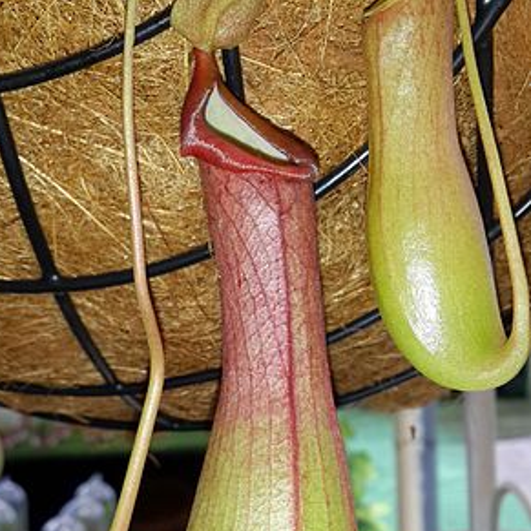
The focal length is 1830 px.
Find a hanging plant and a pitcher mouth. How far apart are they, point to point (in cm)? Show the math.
Hanging plant: pixel (431, 161), depth ≈ 37.1 cm
Pitcher mouth: pixel (236, 130), depth ≈ 37.7 cm
Offset across the image ≈ 4.0 cm
Depth offset = 37.7 − 37.1 = 0.6 cm
Straight-line distance = √(offset across the image² + depth offset²) = √(4.0² + 0.6²) = 4.0 cm
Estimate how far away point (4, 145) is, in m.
0.39
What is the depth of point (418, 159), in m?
0.37
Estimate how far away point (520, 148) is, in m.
0.42
